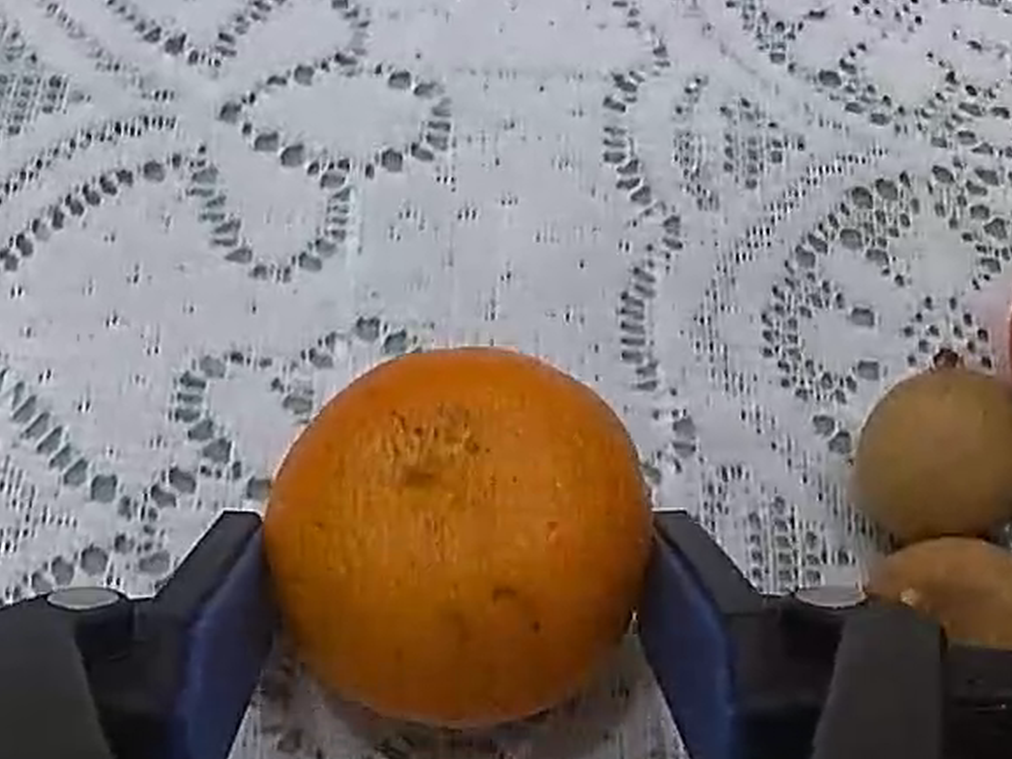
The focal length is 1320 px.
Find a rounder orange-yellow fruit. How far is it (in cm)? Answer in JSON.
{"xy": [457, 515], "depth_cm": 13.1}
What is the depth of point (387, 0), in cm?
22.7
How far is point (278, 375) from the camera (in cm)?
18.7
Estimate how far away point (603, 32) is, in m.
0.228
